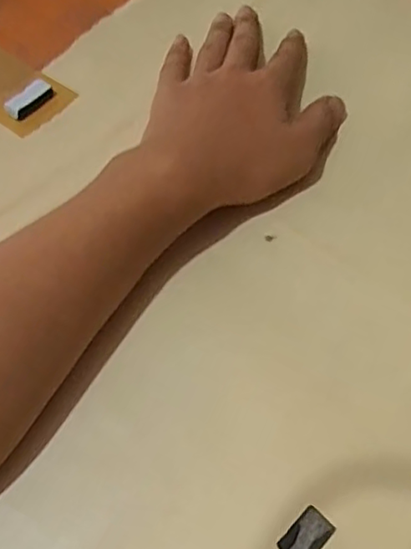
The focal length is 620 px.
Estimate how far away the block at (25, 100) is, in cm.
38.5
